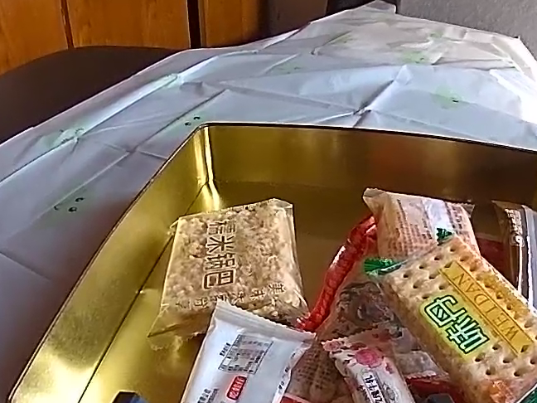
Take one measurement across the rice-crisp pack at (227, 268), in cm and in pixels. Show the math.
Physical span ≈ 7.5 cm
Edges: (164, 276), (296, 260)
Span in the image = √((296 - 164)² + (276 - 260)²) = 133 px
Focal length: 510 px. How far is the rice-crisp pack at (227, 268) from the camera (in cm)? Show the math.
Depth = focal length × physical span / span in the image = 510 × 7.5 / 133 = 28.8 cm
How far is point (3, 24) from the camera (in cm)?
72.3
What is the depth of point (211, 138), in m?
0.382
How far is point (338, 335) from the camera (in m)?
0.247
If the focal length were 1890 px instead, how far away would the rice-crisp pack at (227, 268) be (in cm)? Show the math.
Depth = focal length × physical span / span in the image = 1890 × 7.5 / 133 = 106.6 cm
